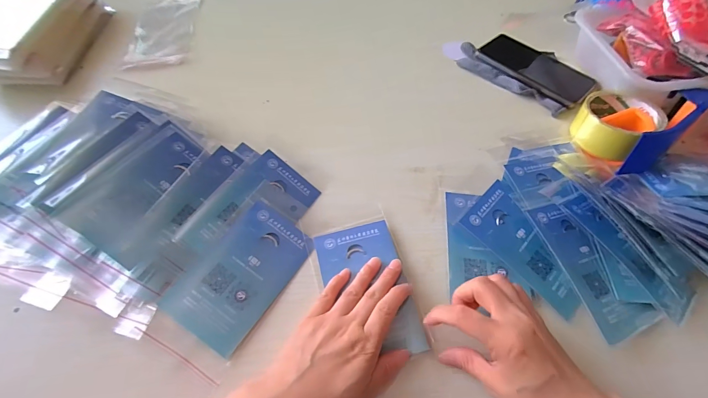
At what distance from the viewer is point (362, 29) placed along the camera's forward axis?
0.64m

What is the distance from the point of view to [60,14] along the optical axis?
20.21 inches

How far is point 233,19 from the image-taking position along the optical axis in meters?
0.60

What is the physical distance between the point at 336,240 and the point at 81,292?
246mm

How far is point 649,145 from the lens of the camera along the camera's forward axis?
381mm

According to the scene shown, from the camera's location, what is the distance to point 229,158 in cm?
37.4

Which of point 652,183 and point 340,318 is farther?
point 652,183

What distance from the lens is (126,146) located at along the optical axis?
36.1 centimetres

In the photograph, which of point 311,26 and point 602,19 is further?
point 311,26

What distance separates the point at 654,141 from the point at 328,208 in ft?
1.25

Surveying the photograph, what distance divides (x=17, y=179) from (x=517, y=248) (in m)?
0.51

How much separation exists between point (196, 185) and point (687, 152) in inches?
23.89

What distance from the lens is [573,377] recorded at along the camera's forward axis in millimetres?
238

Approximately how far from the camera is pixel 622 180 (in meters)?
0.39

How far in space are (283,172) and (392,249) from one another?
153 mm

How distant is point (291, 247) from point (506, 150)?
0.29 meters

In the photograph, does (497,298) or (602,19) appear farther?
(602,19)

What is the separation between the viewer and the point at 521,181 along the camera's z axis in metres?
0.37

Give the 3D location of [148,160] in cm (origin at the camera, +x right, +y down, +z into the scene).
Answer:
(-22.0, -4.1, 35.5)

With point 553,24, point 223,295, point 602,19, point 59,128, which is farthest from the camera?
point 553,24

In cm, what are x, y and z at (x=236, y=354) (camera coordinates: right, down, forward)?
(-10.7, 14.1, 30.2)

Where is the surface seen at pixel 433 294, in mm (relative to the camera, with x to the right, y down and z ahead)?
(78, 94, 328)

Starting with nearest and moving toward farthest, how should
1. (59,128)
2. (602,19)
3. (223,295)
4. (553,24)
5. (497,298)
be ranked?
(497,298)
(223,295)
(59,128)
(602,19)
(553,24)
